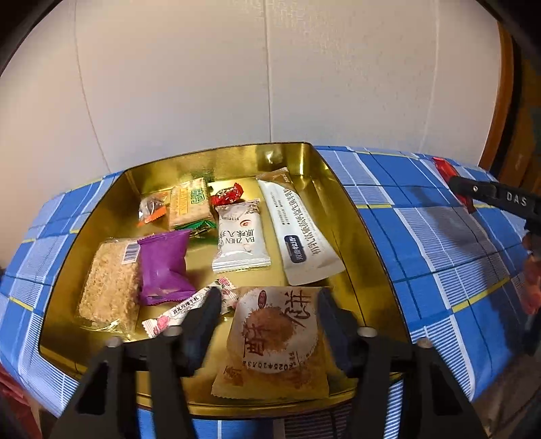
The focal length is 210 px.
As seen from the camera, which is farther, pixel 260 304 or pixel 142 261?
pixel 142 261

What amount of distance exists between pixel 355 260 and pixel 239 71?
354mm

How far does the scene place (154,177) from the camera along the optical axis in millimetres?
264

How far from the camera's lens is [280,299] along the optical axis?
13.2cm

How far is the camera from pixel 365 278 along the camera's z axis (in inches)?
5.65

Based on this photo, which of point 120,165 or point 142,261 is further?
point 120,165

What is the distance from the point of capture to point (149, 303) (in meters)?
0.157

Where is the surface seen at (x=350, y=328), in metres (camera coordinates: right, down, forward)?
(0.034, 0.039, 0.076)

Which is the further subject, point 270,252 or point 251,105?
point 251,105

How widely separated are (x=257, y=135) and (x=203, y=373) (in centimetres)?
39.5

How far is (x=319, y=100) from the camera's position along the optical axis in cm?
32.9

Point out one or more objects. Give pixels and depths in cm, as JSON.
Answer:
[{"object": "tin", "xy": [341, 189], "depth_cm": 17.4}]

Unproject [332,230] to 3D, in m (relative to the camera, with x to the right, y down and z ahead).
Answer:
(0.066, -0.005, 0.211)

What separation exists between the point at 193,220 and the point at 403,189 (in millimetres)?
296

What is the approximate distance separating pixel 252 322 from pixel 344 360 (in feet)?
0.225

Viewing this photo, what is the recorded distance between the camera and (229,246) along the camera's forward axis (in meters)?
0.180

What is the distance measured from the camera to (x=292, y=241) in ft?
0.588

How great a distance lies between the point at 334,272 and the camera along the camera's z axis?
0.152m
